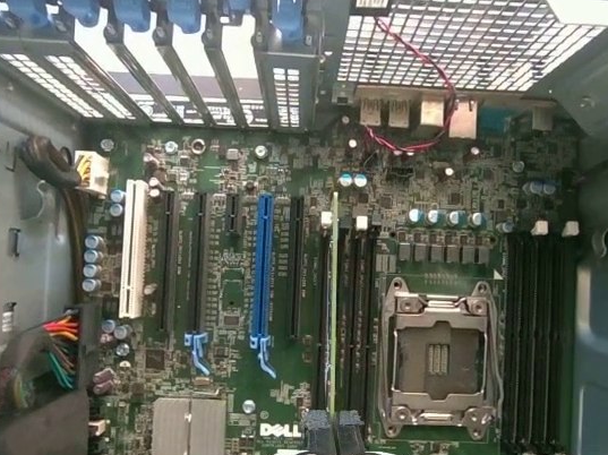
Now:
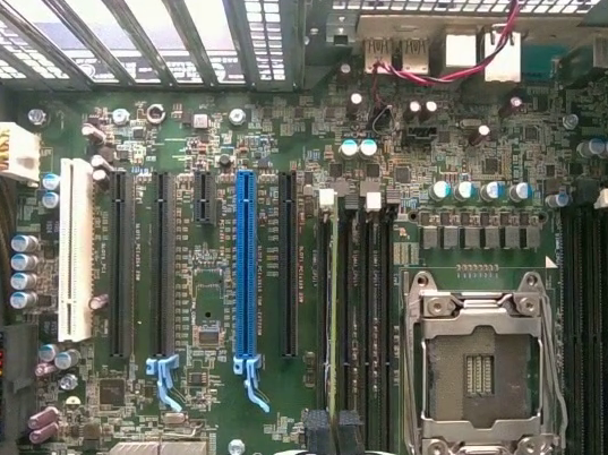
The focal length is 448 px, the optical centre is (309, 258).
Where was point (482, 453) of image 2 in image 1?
[437, 419]
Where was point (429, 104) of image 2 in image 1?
[408, 151]
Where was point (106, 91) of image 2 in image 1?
[160, 127]
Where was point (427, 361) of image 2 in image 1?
[398, 346]
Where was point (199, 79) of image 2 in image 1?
[233, 121]
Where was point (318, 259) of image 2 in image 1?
[318, 265]
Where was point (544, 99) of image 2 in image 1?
[499, 148]
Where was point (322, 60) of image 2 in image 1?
[328, 112]
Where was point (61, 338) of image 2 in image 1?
[121, 315]
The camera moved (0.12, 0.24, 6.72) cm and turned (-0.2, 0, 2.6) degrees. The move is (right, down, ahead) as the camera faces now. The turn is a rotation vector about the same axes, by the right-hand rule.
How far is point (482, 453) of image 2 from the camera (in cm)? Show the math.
Match in image 1: (437, 419)
Lens distortion: small
Without the rotation = (437, 419) rotated by (0.2, 0, -2.6) degrees = (444, 411)
Shift in y = 411 - 453 = -42 px
Pixels from centre = 411 - 258 = 153 px
Depth = (focal length * move down - pixels from centre * move ahead) / shift = (448 * 0.24 - 153 * 6.72) / (-42) = (107.52 - 1028.16) / (-42) = -920.64 / (-42) = 21.9 cm
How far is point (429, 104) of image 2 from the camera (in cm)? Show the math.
Match in image 1: (408, 151)
Lens distortion: small
Without the rotation = (408, 151) rotated by (0.2, 0, -2.6) degrees = (403, 145)
Shift in y = 145 - 104 = 41 px
Pixels from centre = 145 - 258 = -113 px
Depth = (focal length * move down - pixels from centre * move ahead) / shift = (448 * 0.24 - (-113) * 6.72) / 41 = (107.52 - (-759.36)) / 41 = 866.88 / 41 = 21.1 cm
